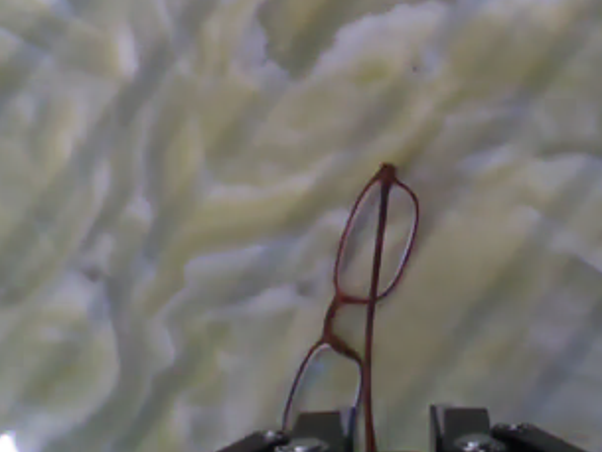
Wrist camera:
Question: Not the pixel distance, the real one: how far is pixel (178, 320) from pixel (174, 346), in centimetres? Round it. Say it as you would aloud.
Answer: one centimetre

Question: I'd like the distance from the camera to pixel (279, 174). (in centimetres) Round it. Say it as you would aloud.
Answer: thirty-five centimetres

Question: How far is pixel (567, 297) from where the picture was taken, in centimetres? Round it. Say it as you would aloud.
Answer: thirty-five centimetres

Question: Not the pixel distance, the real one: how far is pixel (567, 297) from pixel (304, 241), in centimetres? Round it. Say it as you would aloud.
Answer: eleven centimetres

